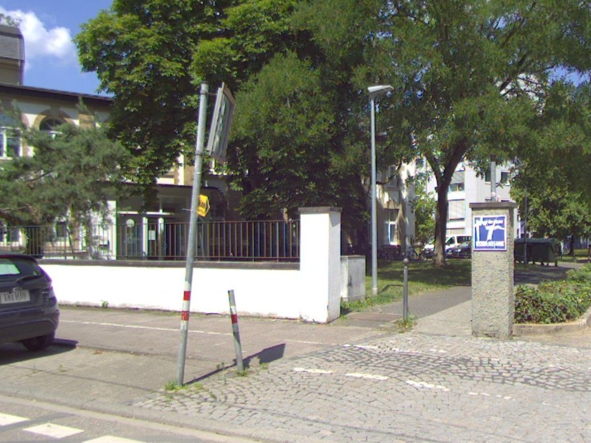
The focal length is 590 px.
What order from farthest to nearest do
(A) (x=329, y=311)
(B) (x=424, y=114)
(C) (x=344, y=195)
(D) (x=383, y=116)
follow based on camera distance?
(C) (x=344, y=195) > (D) (x=383, y=116) > (B) (x=424, y=114) > (A) (x=329, y=311)

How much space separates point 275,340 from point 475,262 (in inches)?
126

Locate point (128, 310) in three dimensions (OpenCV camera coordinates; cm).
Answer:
(-330, 171, 1212)

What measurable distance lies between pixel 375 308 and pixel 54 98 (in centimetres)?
2215

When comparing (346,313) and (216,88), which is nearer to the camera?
(216,88)

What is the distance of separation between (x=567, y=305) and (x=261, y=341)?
5.02 metres

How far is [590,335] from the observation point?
8.19m

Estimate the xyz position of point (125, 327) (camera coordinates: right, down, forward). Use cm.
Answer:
(-280, 170, 1006)

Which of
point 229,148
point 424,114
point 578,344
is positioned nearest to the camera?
point 578,344

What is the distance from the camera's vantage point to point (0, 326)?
7760 mm

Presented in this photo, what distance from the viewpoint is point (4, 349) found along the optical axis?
28.1 feet

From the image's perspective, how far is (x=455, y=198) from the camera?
6496 cm

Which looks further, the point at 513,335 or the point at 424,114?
the point at 424,114

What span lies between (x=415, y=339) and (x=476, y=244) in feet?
5.59

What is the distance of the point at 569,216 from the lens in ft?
149

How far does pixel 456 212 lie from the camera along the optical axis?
6487cm

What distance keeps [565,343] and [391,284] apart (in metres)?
7.42

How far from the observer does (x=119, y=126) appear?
79.3ft

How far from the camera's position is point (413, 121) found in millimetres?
14755

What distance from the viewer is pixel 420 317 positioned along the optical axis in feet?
32.9

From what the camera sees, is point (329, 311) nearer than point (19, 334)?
No

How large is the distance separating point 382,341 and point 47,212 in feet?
54.8

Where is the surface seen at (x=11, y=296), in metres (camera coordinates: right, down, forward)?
(-3.72, 0.95, 8.15)
